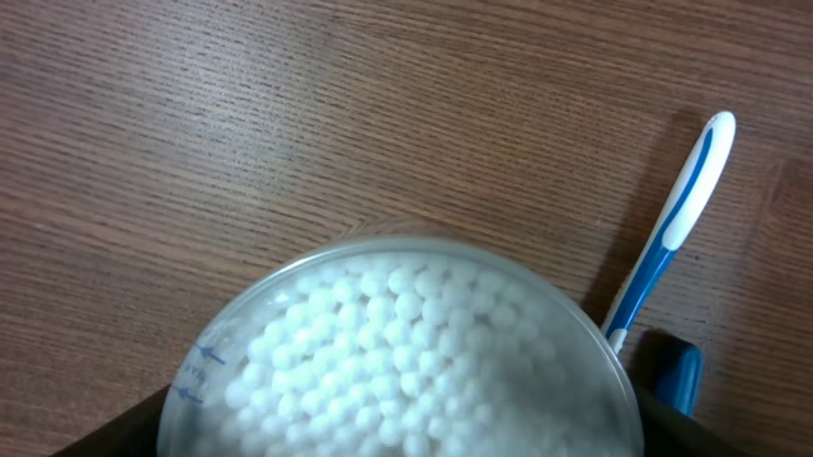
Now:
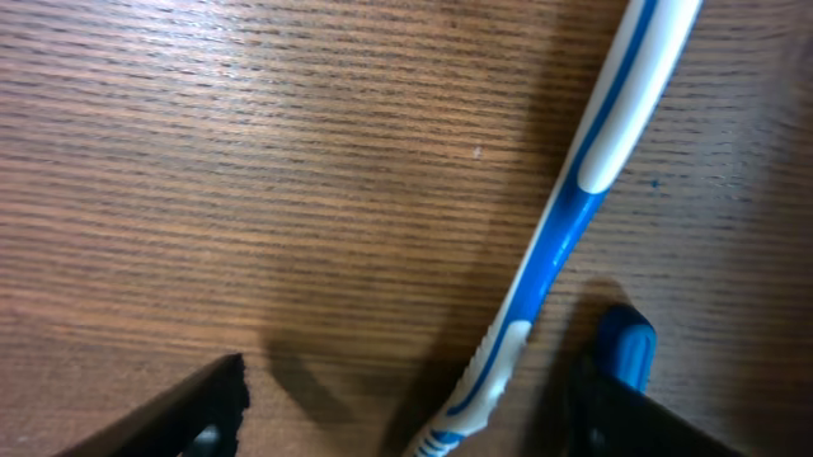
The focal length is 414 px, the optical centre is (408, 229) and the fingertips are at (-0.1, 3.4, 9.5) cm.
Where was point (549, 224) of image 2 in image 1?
[642, 266]
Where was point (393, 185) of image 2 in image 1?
[547, 234]
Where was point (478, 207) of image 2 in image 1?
[593, 255]
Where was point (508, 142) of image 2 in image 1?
[616, 219]
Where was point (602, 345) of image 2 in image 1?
[666, 362]
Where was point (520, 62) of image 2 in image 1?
[628, 177]
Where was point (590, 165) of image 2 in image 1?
[668, 235]
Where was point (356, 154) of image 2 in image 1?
[530, 211]
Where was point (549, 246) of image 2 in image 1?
[641, 280]
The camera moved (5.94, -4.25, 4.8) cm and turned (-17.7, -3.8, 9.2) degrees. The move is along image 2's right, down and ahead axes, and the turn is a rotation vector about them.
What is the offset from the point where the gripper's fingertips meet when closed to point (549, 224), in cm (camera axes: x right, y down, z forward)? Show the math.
In image 1: (642, 266)
Lens distortion: small
Corrected for the turn = (642, 266) rotated by (17.7, 3.8, -9.2) degrees = (682, 92)
Shift in x = 682 − 549 = 133 px
Pixels from centre = 682 − 408 = 274 px
Depth = (focal length × move right − pixels from centre × move ahead) / shift = (414 × 5.94 − 274 × 4.8) / 133 = (2459.16 − 1315.2) / 133 = 1143.96 / 133 = 8.6 cm
Right of the camera = (x − centre x) × depth / focal length = (549 − 408) × 8.6 / 414 = 2.9 cm
Down from the camera = (y − centre y) × depth / focal length = (224 − 229) × 8.6 / 414 = -0.1 cm
Offset = (right, down, depth) − fingertips = (2.9, -0.1, 8.6) − (-0.1, 3.4, 9.5) = (3.0, -3.5, -0.9) cm
Between the fingers? no
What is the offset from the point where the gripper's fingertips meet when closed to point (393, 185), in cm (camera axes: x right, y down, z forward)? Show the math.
In image 1: (547, 234)
Lens distortion: small
Corrected for the turn = (547, 234) rotated by (17.7, 3.8, -9.2) degrees = (575, 74)
Shift in x = 575 − 393 = 182 px
Pixels from centre = 575 − 408 = 167 px
Depth = (focal length × move right − pixels from centre × move ahead) / shift = (414 × 5.94 − 167 × 4.8) / 182 = (2459.16 − 801.6) / 182 = 1657.56 / 182 = 9.1 cm
Right of the camera = (x − centre x) × depth / focal length = (393 − 408) × 9.1 / 414 = -0.3 cm
Down from the camera = (y − centre y) × depth / focal length = (185 − 229) × 9.1 / 414 = -1.0 cm
Offset = (right, down, depth) − fingertips = (-0.3, -1.0, 9.1) − (-0.1, 3.4, 9.5) = (-0.2, -4.4, -0.4) cm
Between the fingers? no
